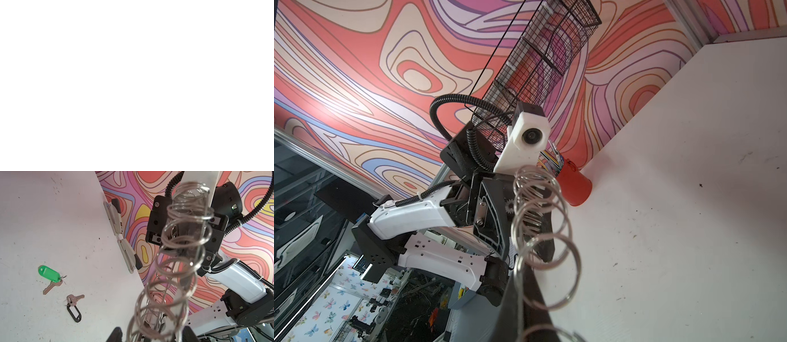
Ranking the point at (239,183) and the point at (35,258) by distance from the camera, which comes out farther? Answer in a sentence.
Comparing the point at (35,258) and the point at (239,183), the more distant object is the point at (239,183).
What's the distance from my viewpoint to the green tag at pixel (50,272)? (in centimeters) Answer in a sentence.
The green tag at pixel (50,272) is at a depth of 35.9 centimetres.
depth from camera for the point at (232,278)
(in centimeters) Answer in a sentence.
In camera coordinates, the point at (232,278) has a depth of 35.4 centimetres.
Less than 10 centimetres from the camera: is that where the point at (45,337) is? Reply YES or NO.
NO
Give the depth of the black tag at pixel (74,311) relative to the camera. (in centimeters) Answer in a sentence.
The black tag at pixel (74,311) sits 38.3 centimetres from the camera.
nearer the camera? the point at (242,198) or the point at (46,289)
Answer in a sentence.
The point at (242,198) and the point at (46,289) differ in depth, and the closer of them is the point at (46,289).
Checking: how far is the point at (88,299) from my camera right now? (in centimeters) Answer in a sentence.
The z-distance from the camera to the point at (88,299) is 43.3 centimetres.
